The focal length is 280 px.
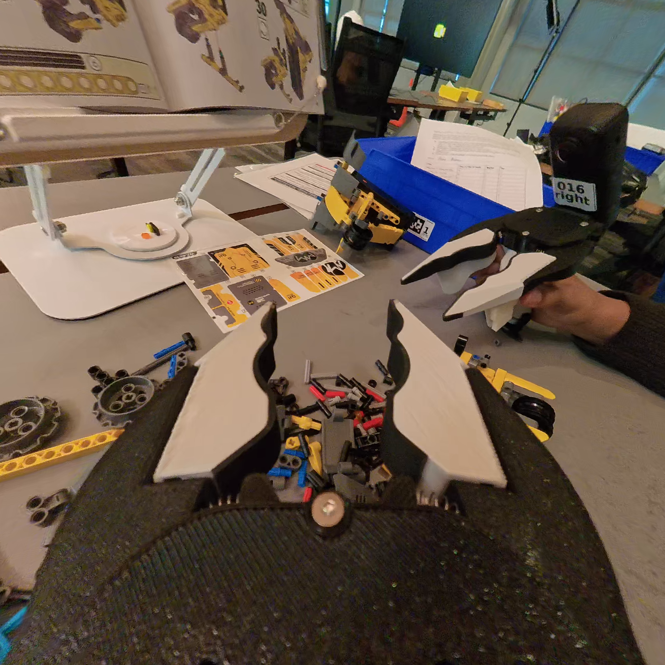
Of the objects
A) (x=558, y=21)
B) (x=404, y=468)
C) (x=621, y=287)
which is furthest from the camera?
(x=558, y=21)

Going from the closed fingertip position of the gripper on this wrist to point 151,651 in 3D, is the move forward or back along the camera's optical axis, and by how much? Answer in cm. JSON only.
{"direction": "back", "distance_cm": 11.5}

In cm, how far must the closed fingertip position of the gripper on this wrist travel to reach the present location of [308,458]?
10.9

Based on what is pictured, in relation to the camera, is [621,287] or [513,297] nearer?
[513,297]

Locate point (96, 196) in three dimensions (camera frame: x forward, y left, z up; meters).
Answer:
(0.363, 0.307, 0.176)

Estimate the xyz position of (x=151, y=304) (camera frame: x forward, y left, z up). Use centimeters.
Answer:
(25.9, 16.8, 2.6)

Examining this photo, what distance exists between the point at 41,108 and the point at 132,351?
0.501 ft

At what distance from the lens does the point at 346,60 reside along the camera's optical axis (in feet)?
5.022

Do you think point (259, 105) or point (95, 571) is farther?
point (259, 105)

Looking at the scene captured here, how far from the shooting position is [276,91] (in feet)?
0.789

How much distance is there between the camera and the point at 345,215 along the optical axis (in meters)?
0.347

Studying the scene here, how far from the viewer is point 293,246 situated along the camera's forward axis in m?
0.371

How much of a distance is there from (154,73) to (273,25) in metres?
0.115

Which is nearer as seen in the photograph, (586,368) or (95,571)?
(95,571)

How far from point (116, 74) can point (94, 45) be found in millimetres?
13

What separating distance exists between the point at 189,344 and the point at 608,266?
259.3 centimetres

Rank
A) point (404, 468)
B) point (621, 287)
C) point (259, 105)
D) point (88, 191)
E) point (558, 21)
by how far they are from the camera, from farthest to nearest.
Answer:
point (558, 21) → point (621, 287) → point (88, 191) → point (259, 105) → point (404, 468)

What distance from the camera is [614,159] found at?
0.212m

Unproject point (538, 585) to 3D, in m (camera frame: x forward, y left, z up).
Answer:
(0.043, -0.032, -0.039)

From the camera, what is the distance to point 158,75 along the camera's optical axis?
0.184m

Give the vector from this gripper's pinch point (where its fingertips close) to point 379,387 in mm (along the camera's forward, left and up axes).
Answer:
(93, -41, -63)

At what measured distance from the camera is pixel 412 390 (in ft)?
0.272

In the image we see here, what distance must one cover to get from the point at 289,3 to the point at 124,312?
0.984 feet

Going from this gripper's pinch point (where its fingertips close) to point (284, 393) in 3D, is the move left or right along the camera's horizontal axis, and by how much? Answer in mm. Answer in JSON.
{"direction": "left", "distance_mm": 38}

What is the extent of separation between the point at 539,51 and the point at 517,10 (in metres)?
0.710

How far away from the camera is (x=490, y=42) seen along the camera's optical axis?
14.843ft

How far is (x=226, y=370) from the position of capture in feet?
0.296
